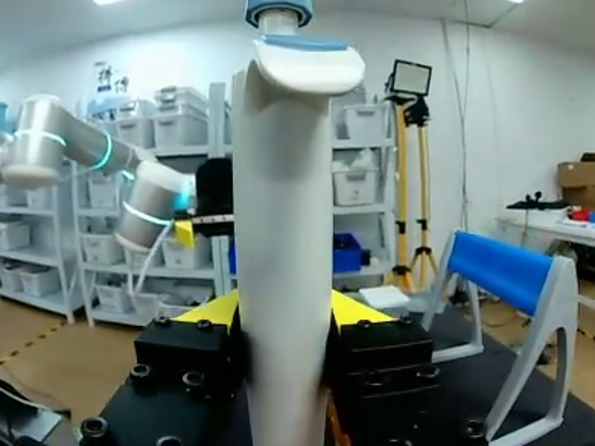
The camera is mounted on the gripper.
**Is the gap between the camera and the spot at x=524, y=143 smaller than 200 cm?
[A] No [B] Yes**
A

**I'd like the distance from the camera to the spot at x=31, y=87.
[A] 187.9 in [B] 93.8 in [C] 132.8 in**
B

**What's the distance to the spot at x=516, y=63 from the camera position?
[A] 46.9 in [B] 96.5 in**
B

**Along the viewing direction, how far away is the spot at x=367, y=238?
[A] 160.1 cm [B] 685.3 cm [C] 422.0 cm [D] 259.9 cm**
D

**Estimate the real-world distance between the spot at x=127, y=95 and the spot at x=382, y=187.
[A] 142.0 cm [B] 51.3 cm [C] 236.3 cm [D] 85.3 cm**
C

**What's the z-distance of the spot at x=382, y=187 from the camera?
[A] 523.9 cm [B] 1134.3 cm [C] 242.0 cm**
C

